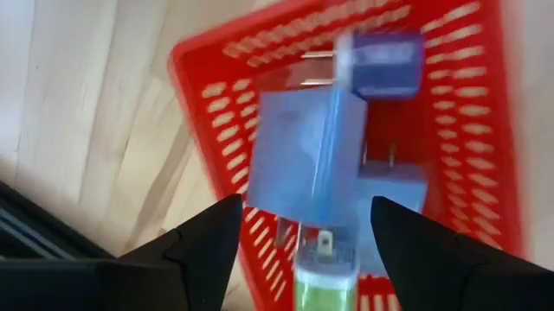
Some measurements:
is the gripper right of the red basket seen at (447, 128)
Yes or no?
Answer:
no
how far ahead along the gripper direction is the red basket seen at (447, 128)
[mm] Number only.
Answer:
28
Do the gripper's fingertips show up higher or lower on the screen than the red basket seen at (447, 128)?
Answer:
lower
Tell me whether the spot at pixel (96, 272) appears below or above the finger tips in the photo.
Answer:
below
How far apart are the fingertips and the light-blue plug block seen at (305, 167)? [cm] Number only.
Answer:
1.6
